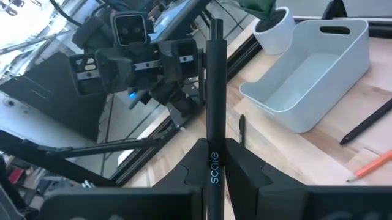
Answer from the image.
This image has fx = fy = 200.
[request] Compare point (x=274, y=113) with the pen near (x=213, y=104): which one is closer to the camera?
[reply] the pen near (x=213, y=104)
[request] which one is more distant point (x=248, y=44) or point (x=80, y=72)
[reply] point (x=248, y=44)
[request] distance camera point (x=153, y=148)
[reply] approximately 61.8cm
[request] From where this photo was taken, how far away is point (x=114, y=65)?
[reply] approximately 25.2cm
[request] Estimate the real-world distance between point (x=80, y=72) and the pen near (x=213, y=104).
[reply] approximately 24.6cm
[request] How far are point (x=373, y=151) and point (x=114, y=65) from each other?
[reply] approximately 35.9cm
